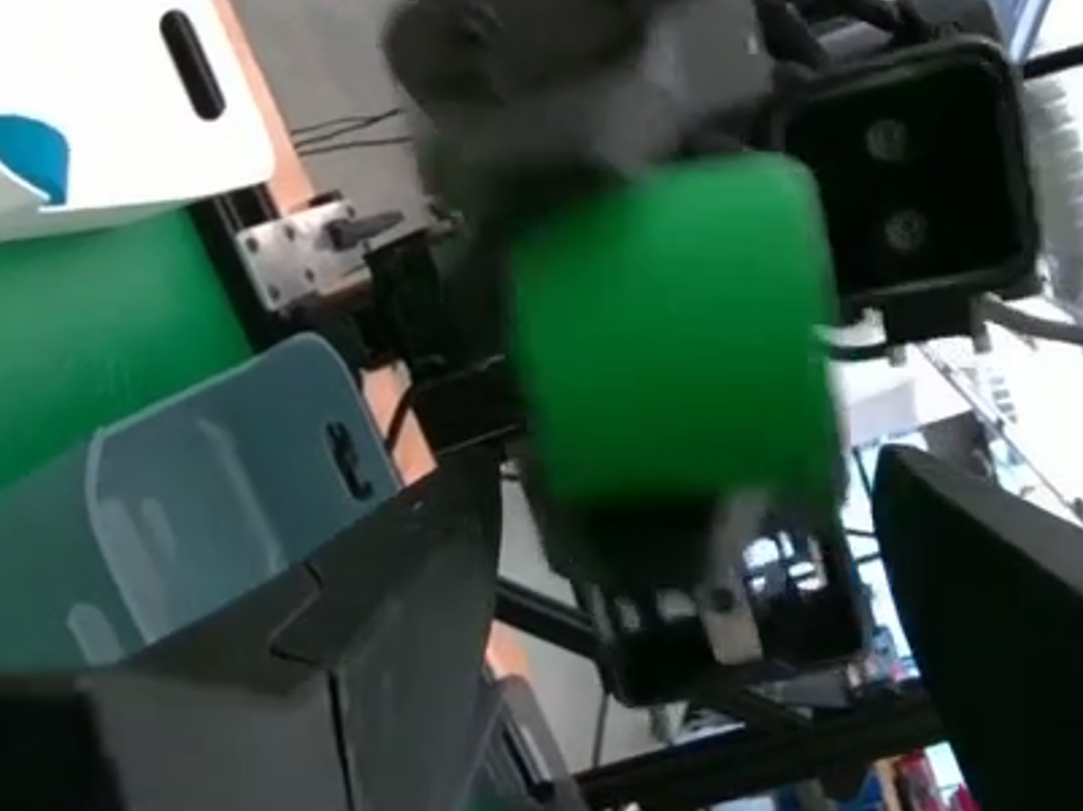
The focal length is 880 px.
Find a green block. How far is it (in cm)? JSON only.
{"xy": [673, 277], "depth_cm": 8.7}
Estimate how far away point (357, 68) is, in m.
3.198
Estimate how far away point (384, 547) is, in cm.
7.7
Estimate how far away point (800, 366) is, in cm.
8.7
